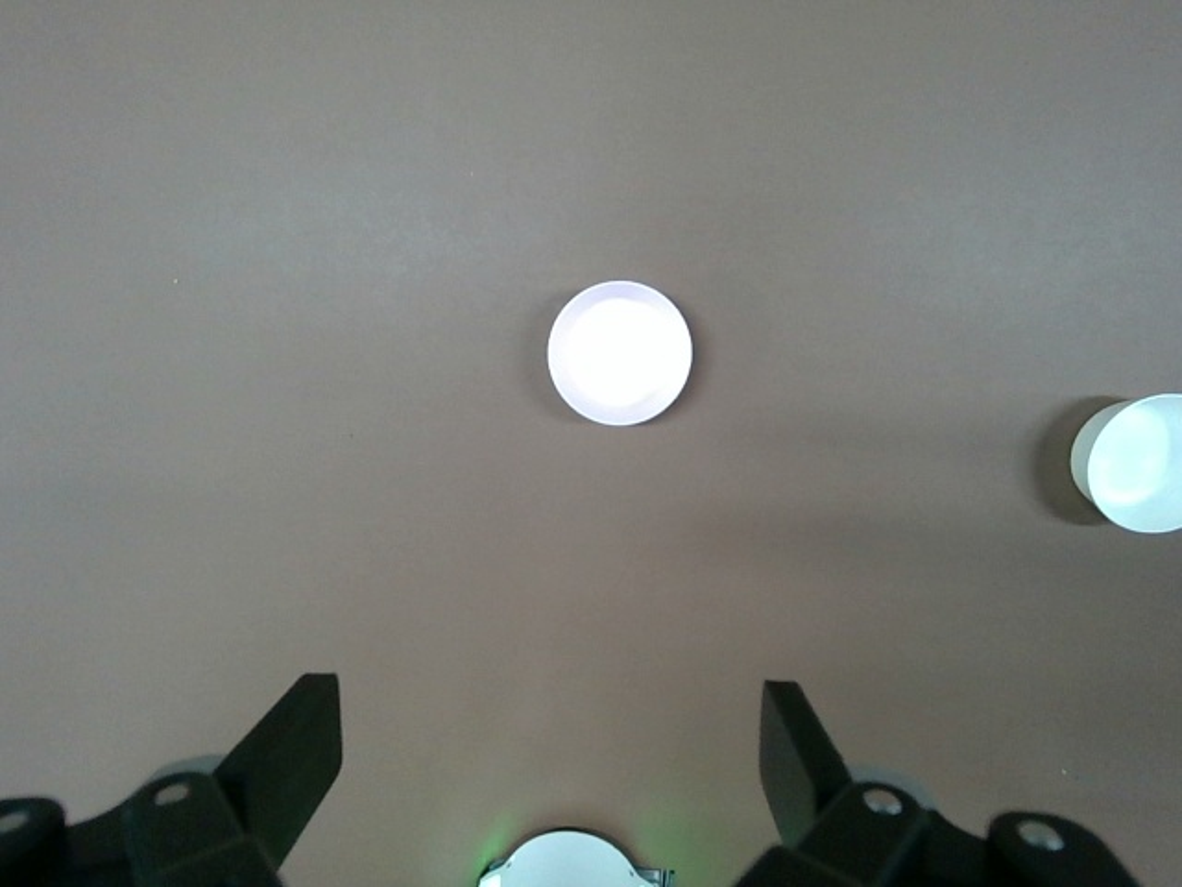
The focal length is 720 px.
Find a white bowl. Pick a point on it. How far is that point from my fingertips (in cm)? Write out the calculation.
Where the fingertips would meet: at (551, 722), depth ≈ 16.4 cm
White bowl: at (1136, 464), depth ≈ 61.5 cm
Ahead = object depth - fingertip depth = 61.5 - 16.4 = 45.1 cm
Right of the fingertips ≈ 47.8 cm
Down from the fingertips ≈ -5.1 cm
Distance = sqrt(ahead^2 + right^2 + down^2) = sqrt(45.1^2 + 47.8^2 + (-5.1)^2) = 65.9 cm
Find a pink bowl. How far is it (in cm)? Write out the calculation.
Location: (617, 353)
Opposite edges: (547, 353), (693, 353)
Size in pixels = 693 - 547 = 146 px
Real size ≈ 12.4 cm
Distance from the camera = focal length * real size / size in pixels = 720 * 12.4 / 146 = 61.2 cm
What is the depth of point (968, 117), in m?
0.594
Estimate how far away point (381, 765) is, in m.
0.721
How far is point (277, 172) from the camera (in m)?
0.622
